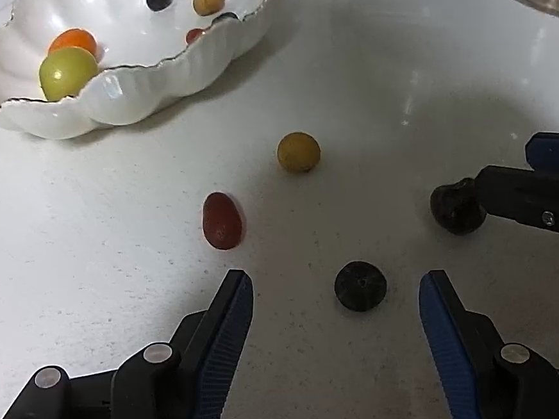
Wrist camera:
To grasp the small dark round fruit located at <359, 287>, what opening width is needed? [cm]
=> around 2.1 centimeters
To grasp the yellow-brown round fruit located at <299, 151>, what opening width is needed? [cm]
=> around 2.2 centimeters
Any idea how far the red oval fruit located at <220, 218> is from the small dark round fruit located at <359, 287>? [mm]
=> around 74 millimeters
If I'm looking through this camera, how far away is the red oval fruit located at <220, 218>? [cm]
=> around 18.4 centimeters
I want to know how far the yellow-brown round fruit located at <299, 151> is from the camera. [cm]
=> around 21.0 centimeters
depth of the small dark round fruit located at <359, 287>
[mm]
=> around 164 millimeters
